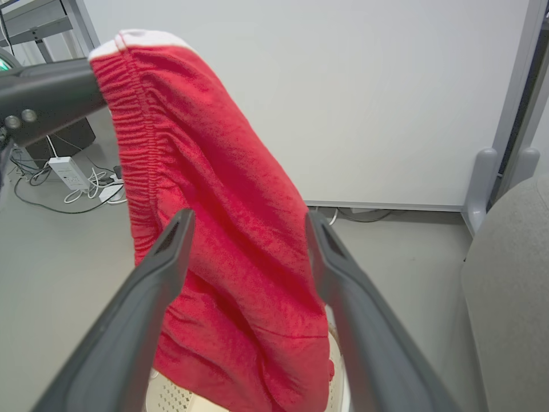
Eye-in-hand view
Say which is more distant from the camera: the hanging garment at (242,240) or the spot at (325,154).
the spot at (325,154)
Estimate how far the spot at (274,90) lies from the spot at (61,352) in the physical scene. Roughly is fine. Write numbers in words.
eight hundred twenty millimetres
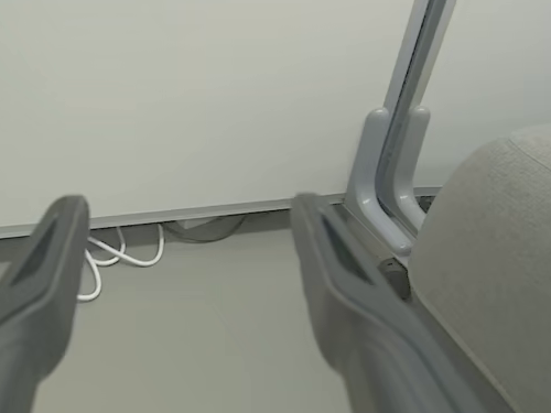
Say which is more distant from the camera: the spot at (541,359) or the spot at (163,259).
the spot at (163,259)
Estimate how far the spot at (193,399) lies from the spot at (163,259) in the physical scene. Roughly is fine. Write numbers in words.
two hundred fifty-five millimetres
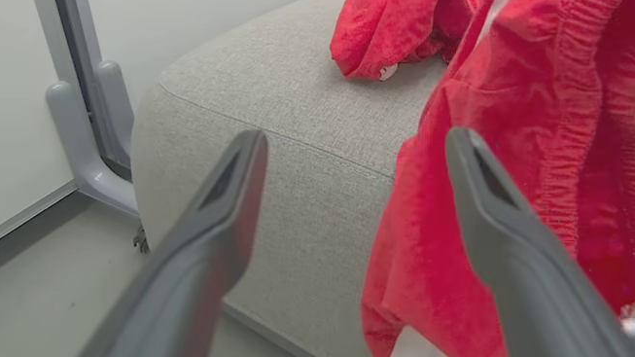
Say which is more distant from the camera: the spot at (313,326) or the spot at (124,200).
the spot at (124,200)
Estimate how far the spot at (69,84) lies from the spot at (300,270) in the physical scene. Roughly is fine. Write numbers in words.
four hundred ninety-five millimetres
